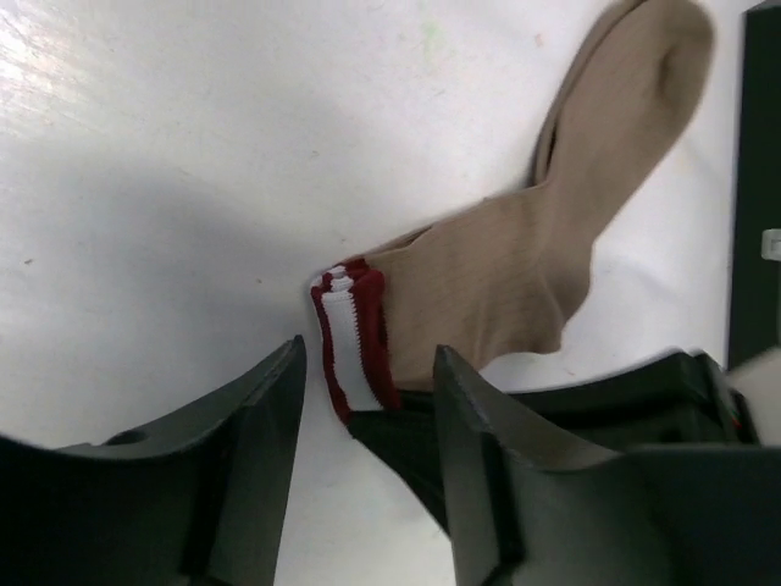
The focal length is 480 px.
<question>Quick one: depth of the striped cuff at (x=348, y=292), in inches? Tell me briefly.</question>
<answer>Around 6.5 inches.</answer>
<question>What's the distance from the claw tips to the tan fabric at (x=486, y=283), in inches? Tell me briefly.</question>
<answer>Roughly 3.7 inches.</answer>
